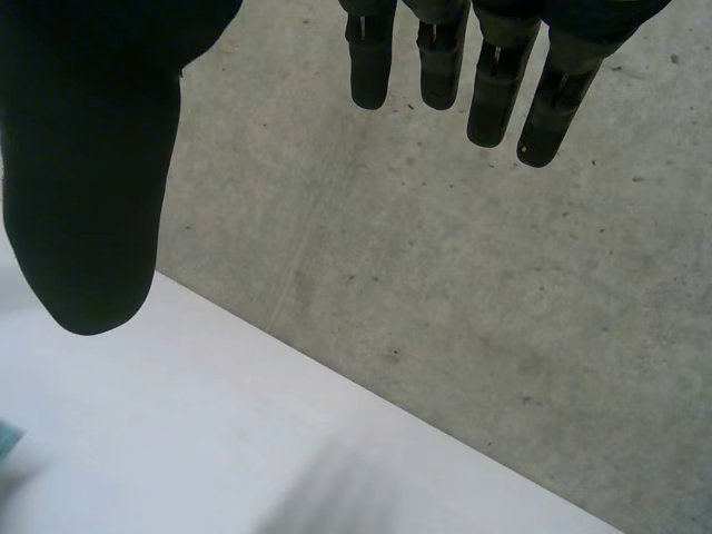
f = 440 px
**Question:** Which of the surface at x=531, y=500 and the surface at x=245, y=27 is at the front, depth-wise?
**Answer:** The surface at x=531, y=500

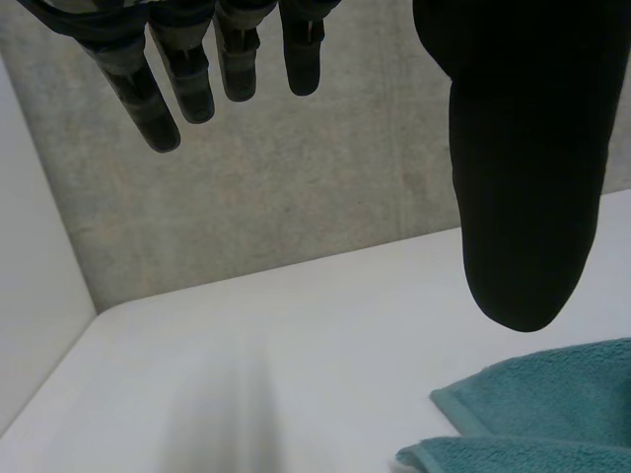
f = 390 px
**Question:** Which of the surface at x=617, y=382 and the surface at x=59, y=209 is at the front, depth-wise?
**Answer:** The surface at x=617, y=382

